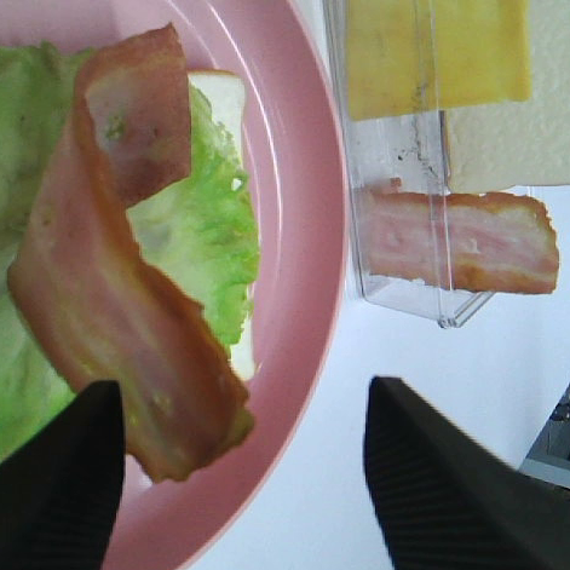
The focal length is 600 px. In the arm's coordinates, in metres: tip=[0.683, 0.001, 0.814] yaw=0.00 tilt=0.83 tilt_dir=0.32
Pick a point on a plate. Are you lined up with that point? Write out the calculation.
Plate: pixel (257, 39)
Where the gripper would land if it went straight down: (82, 359)
Gap right in the image ≈ 0.075 m
Gap up in the image ≈ 0.098 m
Image right, in the arm's axes = (cos(yaw), sin(yaw)) = (cos(0.00), sin(0.00)) = (1.000, 0.000)
Image up, in the arm's axes = (-sin(yaw), cos(yaw)) = (0.000, 1.000)
Move = gap right × image right + gap up × image up = 0.075 × (1.000, 0.000) + 0.098 × (0.000, 1.000) = (0.075, 0.098) m
Goal = tip + move = (0.683, 0.001) + (0.075, 0.098) = (0.758, 0.099) m
Distance to move = √(0.075² + 0.098²) = 0.123 m
Lined up (within 0.02 m)? 0.123 ≥ 0.02, so no
